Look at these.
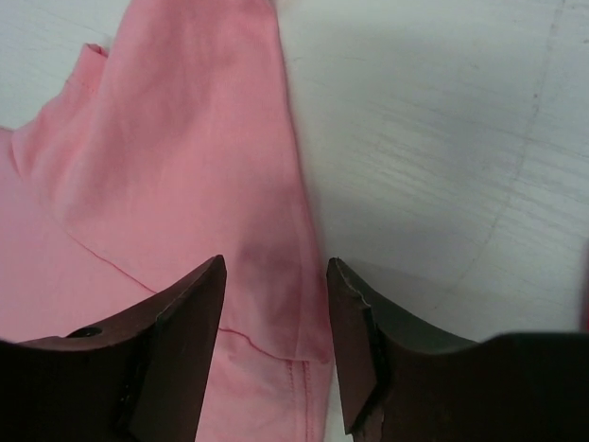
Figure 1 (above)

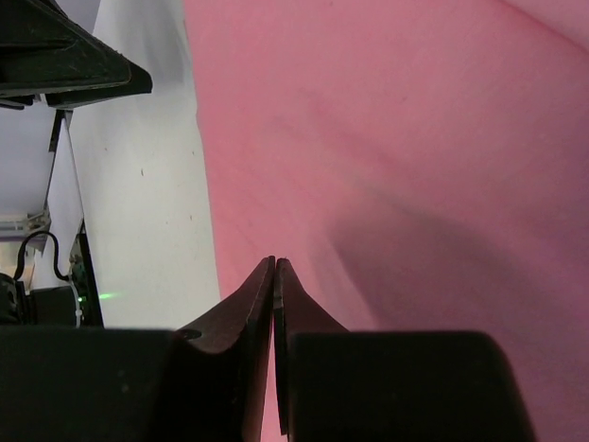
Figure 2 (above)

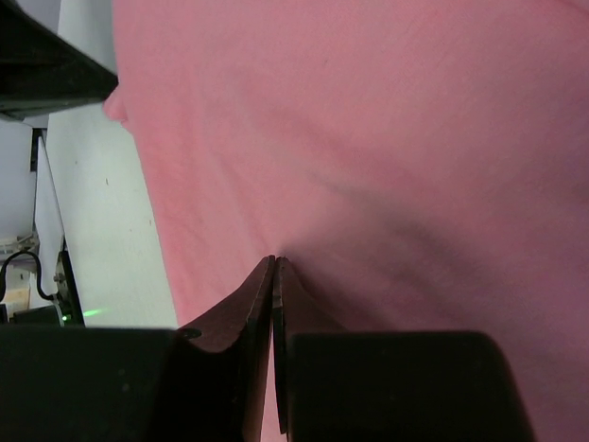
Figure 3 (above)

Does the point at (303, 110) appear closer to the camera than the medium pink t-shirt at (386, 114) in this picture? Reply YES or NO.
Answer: NO
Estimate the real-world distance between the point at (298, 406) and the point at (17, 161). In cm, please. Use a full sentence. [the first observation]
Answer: Measured in 3D, the distance from the point at (298, 406) to the point at (17, 161) is 21.2 cm.
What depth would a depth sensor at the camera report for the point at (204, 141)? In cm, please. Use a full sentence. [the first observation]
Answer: The point at (204, 141) sits 16.5 cm from the camera.
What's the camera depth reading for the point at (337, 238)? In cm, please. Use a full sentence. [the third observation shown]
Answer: The distance from the camera to the point at (337, 238) is 12.3 cm.
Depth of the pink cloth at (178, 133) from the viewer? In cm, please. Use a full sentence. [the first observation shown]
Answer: The scene depth at the pink cloth at (178, 133) is 17.0 cm.
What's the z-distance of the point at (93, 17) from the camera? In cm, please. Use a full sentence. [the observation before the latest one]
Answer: Looking through the camera, the point at (93, 17) is about 49.1 cm away.
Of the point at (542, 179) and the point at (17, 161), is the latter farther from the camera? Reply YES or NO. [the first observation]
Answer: YES
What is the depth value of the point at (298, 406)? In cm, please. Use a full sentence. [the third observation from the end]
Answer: The estimated depth of the point at (298, 406) from the camera is 16.8 cm.
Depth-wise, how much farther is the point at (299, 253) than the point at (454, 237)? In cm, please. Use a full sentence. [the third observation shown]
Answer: The point at (299, 253) is farther from the camera than the point at (454, 237) by 4.5 cm.
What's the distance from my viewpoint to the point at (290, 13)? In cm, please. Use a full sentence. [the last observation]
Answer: The camera is separated from the point at (290, 13) by 13.1 cm.
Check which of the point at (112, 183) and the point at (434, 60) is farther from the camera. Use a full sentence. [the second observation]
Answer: Seen from the camera, of the point at (112, 183) and the point at (434, 60) the further one is the point at (112, 183).
